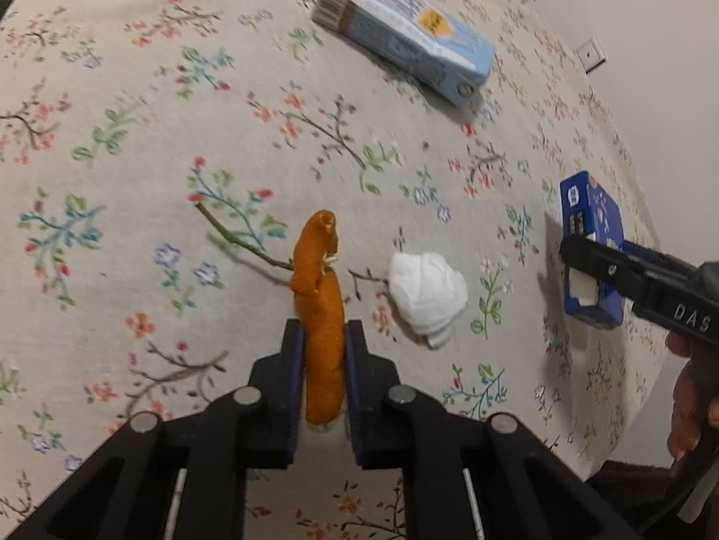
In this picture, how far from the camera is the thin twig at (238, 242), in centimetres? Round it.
13 cm.
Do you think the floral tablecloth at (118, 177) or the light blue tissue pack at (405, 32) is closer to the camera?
The floral tablecloth.
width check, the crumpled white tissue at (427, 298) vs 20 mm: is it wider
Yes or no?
Yes.
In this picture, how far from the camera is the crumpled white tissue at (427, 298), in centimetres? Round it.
13 cm.
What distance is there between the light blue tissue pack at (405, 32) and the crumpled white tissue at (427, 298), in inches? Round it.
6 in.
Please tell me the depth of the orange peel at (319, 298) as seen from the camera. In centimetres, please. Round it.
11 cm.
